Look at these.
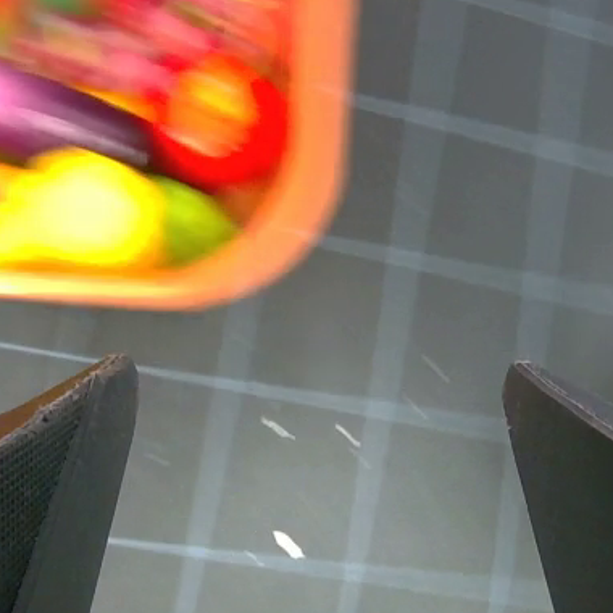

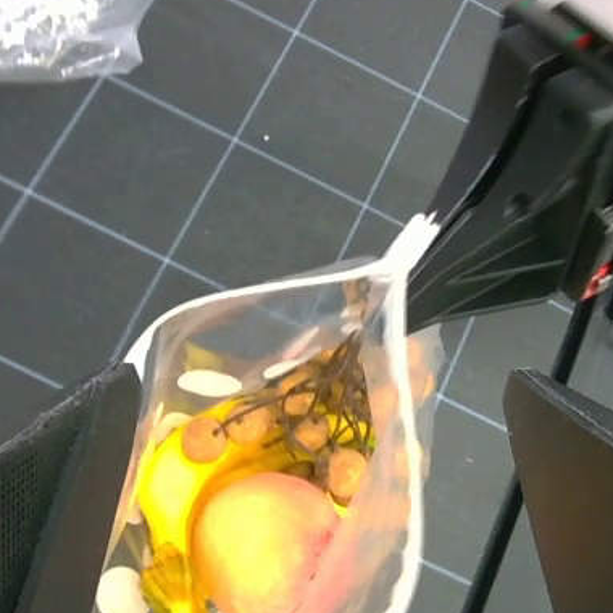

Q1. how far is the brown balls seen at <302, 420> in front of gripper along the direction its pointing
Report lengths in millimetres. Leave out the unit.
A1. 75

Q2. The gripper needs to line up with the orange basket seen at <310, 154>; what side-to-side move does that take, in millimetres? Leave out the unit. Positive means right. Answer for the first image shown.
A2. -7

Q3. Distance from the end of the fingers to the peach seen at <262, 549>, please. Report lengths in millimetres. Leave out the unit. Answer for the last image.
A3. 170

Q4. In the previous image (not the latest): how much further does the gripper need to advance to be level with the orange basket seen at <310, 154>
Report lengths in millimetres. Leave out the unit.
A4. 151

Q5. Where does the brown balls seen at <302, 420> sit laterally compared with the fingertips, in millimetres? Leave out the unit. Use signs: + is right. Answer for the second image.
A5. -12

